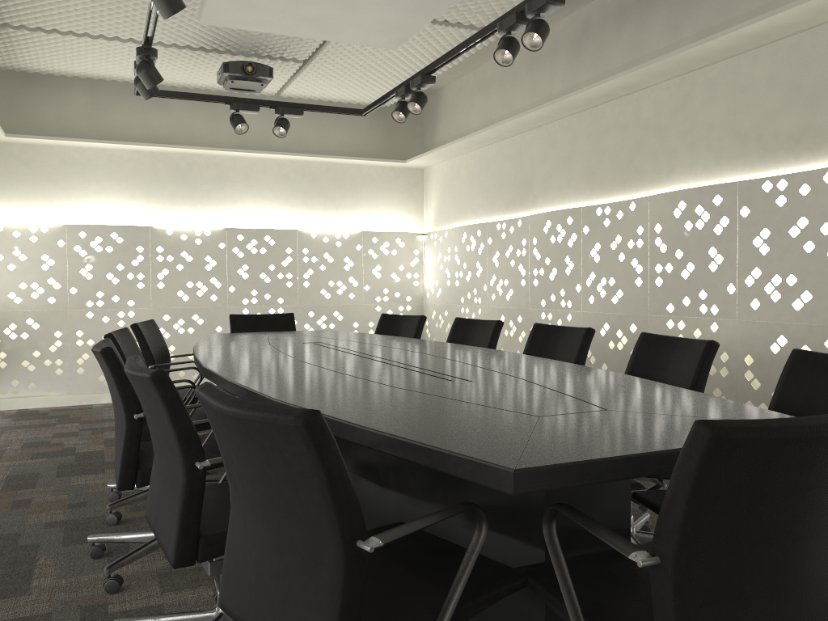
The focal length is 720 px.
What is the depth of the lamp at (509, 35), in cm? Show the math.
Endpoints: (521, 10), (502, 67)
Real span ~ 25.5 cm
Apparent span = sqrt((521 - 502)**2 + (67 - 10)**2) = 60 px
Depth = focal length * real span / apparent span = 720 * 25.5 / 60 = 306.0 cm
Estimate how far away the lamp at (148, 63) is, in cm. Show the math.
Endpoints: (143, 43), (153, 88)
Real span ~ 22.2 cm
Apparent span = sqrt((153 - 143)**2 + (88 - 43)**2) = 46 px
Depth = focal length * real span / apparent span = 720 * 22.2 / 46 = 347.5 cm
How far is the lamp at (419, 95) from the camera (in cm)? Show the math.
Endpoints: (427, 74), (411, 112)
Real span ~ 23.2 cm
Apparent span = sqrt((427 - 411)**2 + (112 - 74)**2) = 41 px
Depth = focal length * real span / apparent span = 720 * 23.2 / 41 = 407.4 cm
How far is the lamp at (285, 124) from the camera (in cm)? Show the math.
Endpoints: (275, 113), (303, 113)
Real span ~ 18.2 cm
Apparent span = 303 - 275 = 28 px
Depth = focal length * real span / apparent span = 720 * 18.2 / 28 = 468.0 cm
